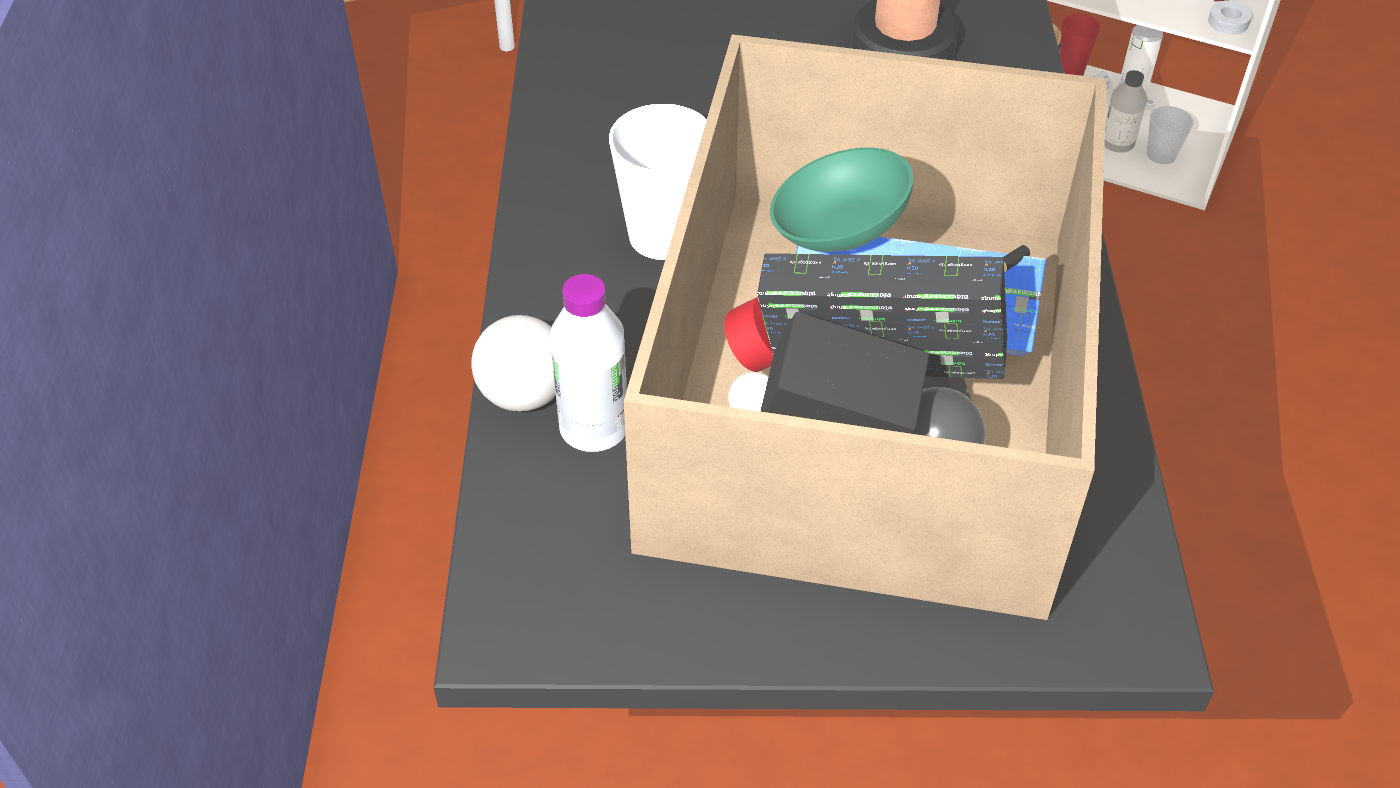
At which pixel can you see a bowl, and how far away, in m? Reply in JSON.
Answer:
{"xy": [843, 199], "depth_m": 1.218}

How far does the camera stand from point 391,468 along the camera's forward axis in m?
2.27

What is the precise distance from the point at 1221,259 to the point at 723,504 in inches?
68.49

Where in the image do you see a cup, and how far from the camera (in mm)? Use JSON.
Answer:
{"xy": [651, 189], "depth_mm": 1261}

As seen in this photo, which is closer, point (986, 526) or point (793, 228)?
point (986, 526)

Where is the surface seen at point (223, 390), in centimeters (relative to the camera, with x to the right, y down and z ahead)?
(-49.3, -0.4, 161.0)

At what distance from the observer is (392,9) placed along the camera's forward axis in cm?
300.7

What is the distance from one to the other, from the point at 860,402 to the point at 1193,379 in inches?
58.75

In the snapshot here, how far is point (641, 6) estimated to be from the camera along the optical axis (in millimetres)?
1575

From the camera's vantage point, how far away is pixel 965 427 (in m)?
1.09

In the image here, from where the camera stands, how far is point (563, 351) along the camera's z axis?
1.12 metres

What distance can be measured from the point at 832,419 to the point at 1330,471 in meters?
1.47

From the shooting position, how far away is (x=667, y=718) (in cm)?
200.1

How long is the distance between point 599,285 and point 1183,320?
63.15 inches

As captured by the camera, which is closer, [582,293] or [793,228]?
[582,293]

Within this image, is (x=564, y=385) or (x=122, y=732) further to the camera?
(x=122, y=732)

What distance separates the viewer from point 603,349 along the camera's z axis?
111.7 cm

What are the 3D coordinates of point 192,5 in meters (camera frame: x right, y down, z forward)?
(-0.491, -0.376, 1.506)

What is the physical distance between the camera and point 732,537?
1.09m
